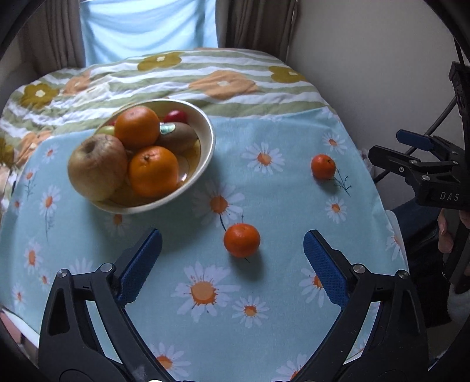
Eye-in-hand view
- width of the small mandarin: 35 mm
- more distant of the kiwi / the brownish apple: The kiwi
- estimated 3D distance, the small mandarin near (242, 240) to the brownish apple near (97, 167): 151 mm
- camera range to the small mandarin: 161 mm
